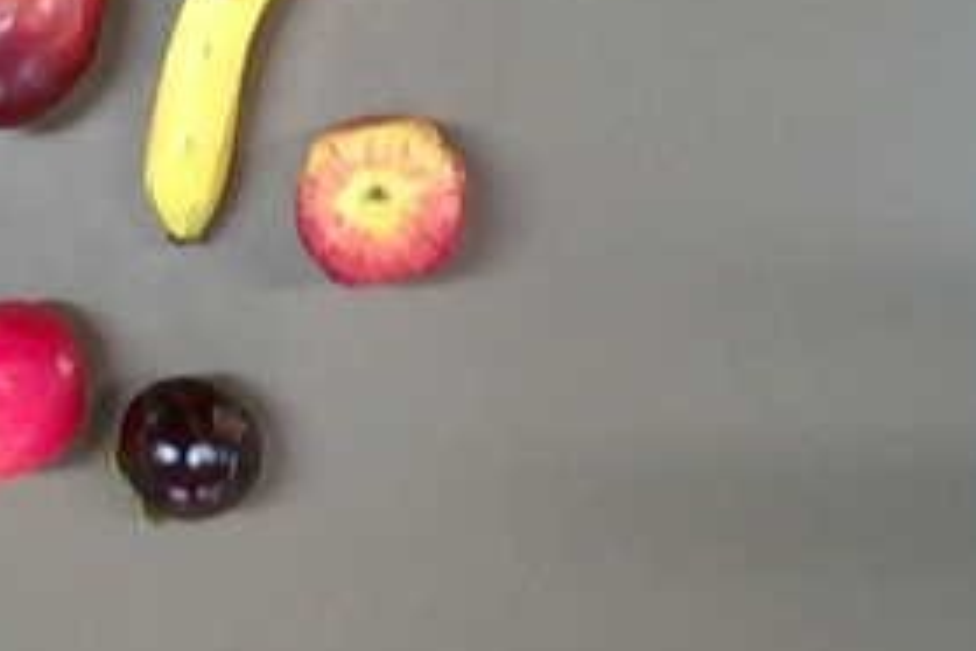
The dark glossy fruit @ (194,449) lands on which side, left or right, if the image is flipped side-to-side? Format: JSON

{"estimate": "right"}

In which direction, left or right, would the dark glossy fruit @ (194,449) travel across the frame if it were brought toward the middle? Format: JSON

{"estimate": "right"}

